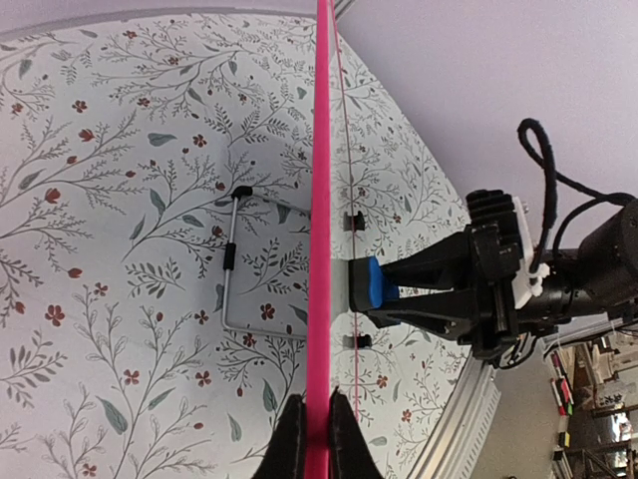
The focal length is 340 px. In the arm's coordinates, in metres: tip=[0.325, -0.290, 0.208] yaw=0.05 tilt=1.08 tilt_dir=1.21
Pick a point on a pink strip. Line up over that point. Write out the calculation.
Pink strip: pixel (317, 389)
Where the gripper would land: (169, 395)
Offset right in the picture ≈ -0.009 m, ignoring height (the point only appears right of the landing spot because of the viewpoint)
Offset up in the picture ≈ 0.005 m
Picture right, in the arm's axes = (cos(yaw), sin(yaw)) = (cos(0.05), sin(0.05)) = (0.999, 0.050)
Picture up, in the arm's axes = (-sin(yaw), cos(yaw)) = (-0.050, 0.999)
Move = offset right × picture right + offset up × picture up = -0.009 × (0.999, 0.050) + 0.005 × (-0.050, 0.999) = (-0.009, 0.005) m
Target = tip + move = (0.325, -0.290) + (-0.009, 0.005) = (0.316, -0.285) m
Length of the move = √((-0.009)² + 0.005²) = 0.010 m
Already lined up (within 0.02 m)? 0.010 < 0.02, so yes
